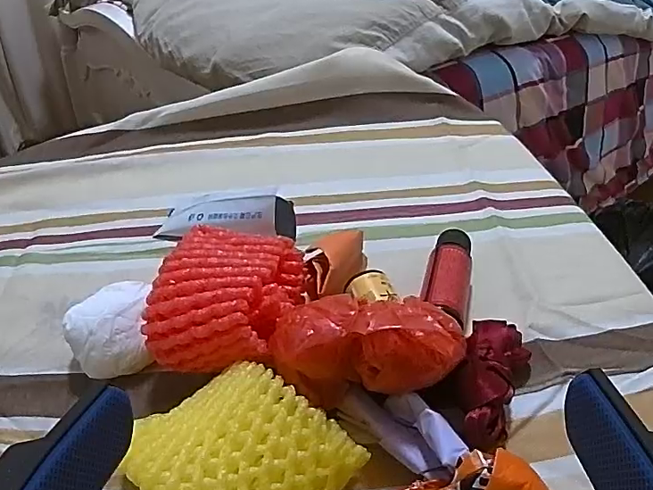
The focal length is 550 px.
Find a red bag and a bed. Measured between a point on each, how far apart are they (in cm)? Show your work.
Red bag: at (384, 345), depth ≈ 19.0 cm
Bed: at (474, 6), depth ≈ 59.3 cm
Offset across the image ≈ 33.4 cm
Depth offset = 59.3 - 19.0 = 40.3 cm
Distance = √(offset across the image² + depth offset²) = √(33.4² + 40.3²) = 52.3 cm
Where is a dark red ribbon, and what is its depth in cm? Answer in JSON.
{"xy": [487, 372], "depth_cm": 20.6}
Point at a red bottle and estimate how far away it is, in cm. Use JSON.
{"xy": [449, 274], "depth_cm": 25.9}
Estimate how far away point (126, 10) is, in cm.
92.1
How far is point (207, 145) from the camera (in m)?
0.425
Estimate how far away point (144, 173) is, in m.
0.396
